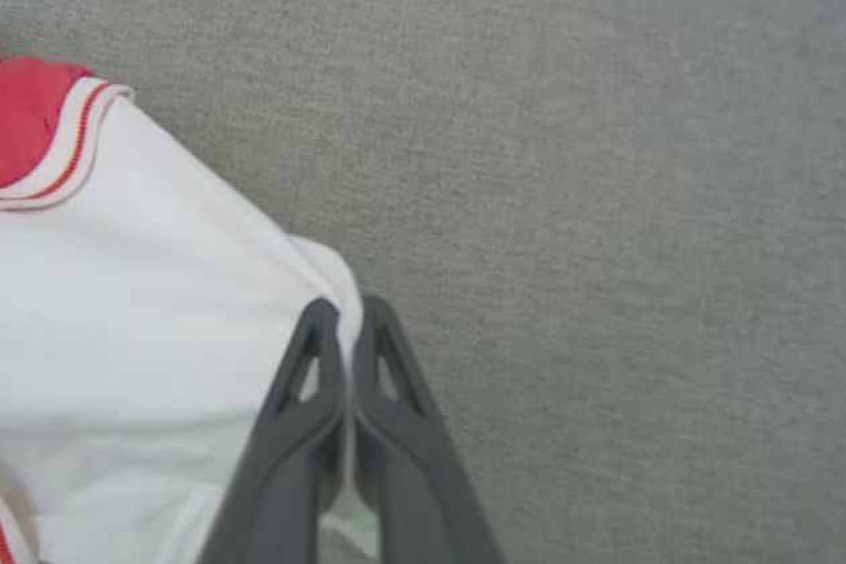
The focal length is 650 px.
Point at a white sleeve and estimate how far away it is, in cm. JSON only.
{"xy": [103, 328], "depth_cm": 13.3}
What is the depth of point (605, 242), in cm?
20.0
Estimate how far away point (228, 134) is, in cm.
20.8
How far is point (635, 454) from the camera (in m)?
0.18
